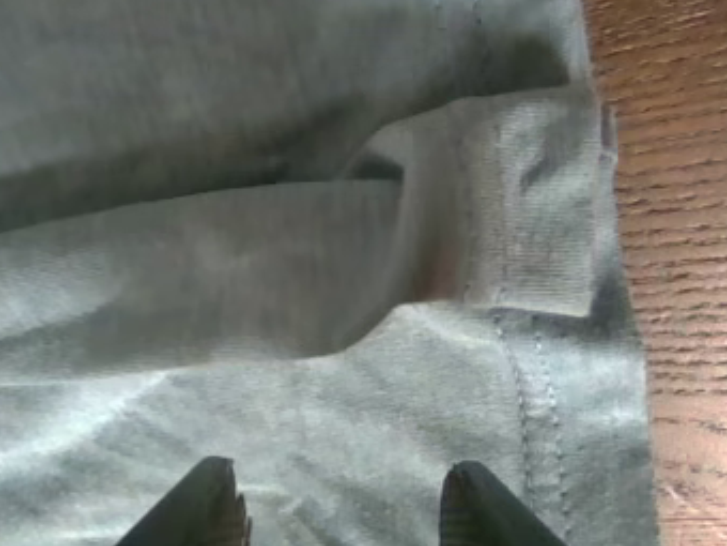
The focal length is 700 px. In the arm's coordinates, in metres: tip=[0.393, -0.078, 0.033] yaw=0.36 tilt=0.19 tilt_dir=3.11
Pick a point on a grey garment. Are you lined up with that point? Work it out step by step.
Grey garment: at (137, 148)
Going straight down, the gripper lands at: (374, 356)
Offset right in the picture ≈ -0.045 m
Offset up in the picture ≈ 0.036 m
Picture right, in the arm's axes = (cos(yaw), sin(yaw)) = (cos(0.36), sin(0.36)) = (0.936, 0.352)
Picture up, in the arm's axes = (-sin(yaw), cos(yaw)) = (-0.352, 0.936)
Move = offset right × picture right + offset up × picture up = -0.045 × (0.936, 0.352) + 0.036 × (-0.352, 0.936) = (-0.055, 0.018) m
New position = tip + move = (0.393, -0.078) + (-0.055, 0.018) = (0.338, -0.060) m
Length of the move = √((-0.055)² + 0.018²) = 0.058 m
Lined up (within 0.02 m)? 0.058 ≥ 0.02, so no
